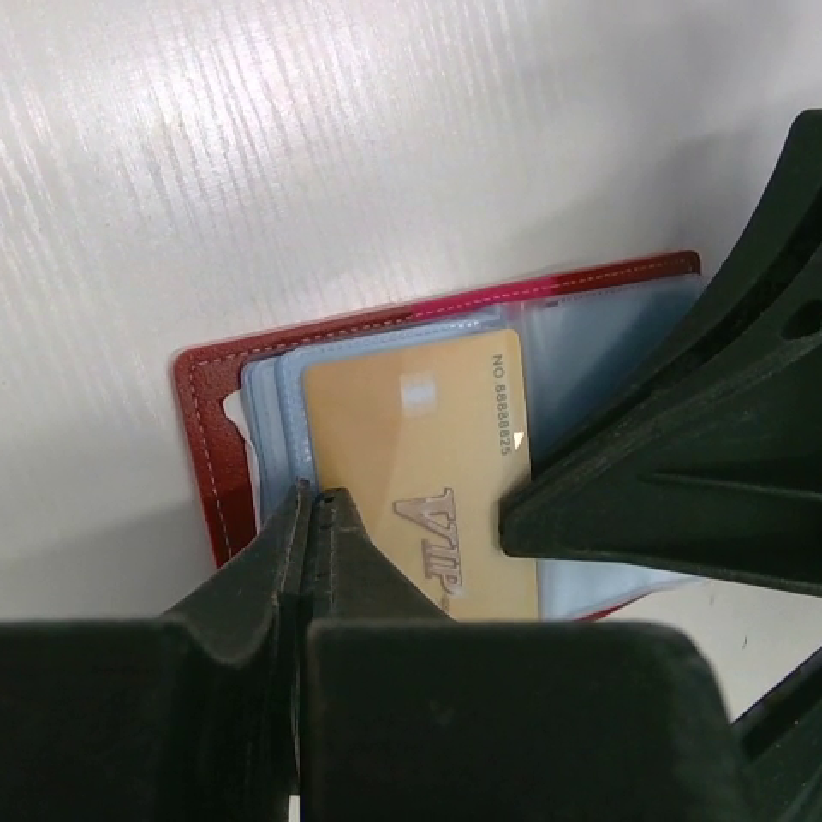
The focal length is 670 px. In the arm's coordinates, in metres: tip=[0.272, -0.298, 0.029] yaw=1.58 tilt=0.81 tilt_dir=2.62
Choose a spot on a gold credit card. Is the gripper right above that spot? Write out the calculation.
Gold credit card: pixel (420, 428)
Going straight down, the gripper lands at: (299, 487)
Gap right in the picture ≈ 0.024 m
Gap up in the picture ≈ 0.015 m
Picture right, in the arm's axes = (cos(yaw), sin(yaw)) = (cos(1.58), sin(1.58)) = (-0.009, 1.000)
Picture up, in the arm's axes = (-sin(yaw), cos(yaw)) = (-1.000, -0.009)
Move = gap right · picture right + gap up · picture up = 0.024 · (-0.009, 1.000) + 0.015 · (-1.000, -0.009) = (-0.015, 0.024) m
New position = tip + move = (0.272, -0.298) + (-0.015, 0.024) = (0.257, -0.274) m
Distance to move = √((-0.015)² + 0.024²) = 0.028 m
Lined up (within 0.02 m)? 0.028 ≥ 0.02, so no
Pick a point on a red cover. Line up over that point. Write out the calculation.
Red cover: pixel (206, 369)
Going straight down, the gripper lands at: (299, 487)
Gap right in the picture ≈ -0.022 m
Gap up in the picture ≈ 0.030 m
Picture right, in the arm's axes = (cos(yaw), sin(yaw)) = (cos(1.58), sin(1.58)) = (-0.009, 1.000)
Picture up, in the arm's axes = (-sin(yaw), cos(yaw)) = (-1.000, -0.009)
Move = gap right · picture right + gap up · picture up = -0.022 · (-0.009, 1.000) + 0.030 · (-1.000, -0.009) = (-0.030, -0.022) m
New position = tip + move = (0.272, -0.298) + (-0.030, -0.022) = (0.242, -0.320) m
Distance to move = √((-0.030)² + (-0.022)²) = 0.037 m
Lined up before the move (within 0.02 m)? 0.037 ≥ 0.02, so no
